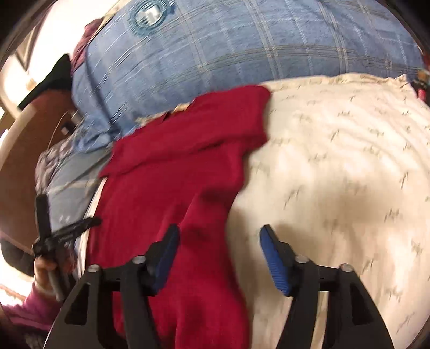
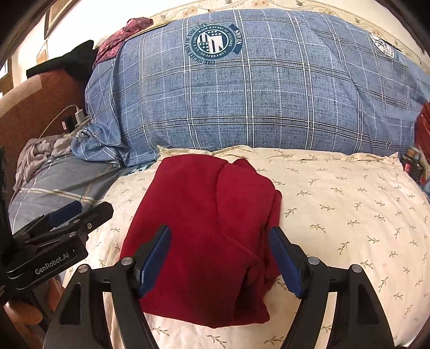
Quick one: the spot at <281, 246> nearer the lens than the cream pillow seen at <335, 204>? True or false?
true
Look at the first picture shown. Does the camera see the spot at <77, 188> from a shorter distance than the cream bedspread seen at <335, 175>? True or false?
false
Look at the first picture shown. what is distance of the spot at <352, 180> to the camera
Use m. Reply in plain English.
The range from the camera to the spot at <352, 180> is 0.125 m.
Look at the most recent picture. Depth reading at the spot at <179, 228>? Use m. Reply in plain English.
In camera coordinates, the spot at <179, 228> has a depth of 0.182 m.
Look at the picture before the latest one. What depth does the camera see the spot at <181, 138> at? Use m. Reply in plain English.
The z-distance from the camera to the spot at <181, 138> is 0.259 m.
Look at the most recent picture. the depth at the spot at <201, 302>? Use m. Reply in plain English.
The depth of the spot at <201, 302> is 0.125 m.
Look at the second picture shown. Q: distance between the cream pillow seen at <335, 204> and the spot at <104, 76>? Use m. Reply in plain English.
The spot at <104, 76> lies at a distance from the cream pillow seen at <335, 204> of about 0.738 m.
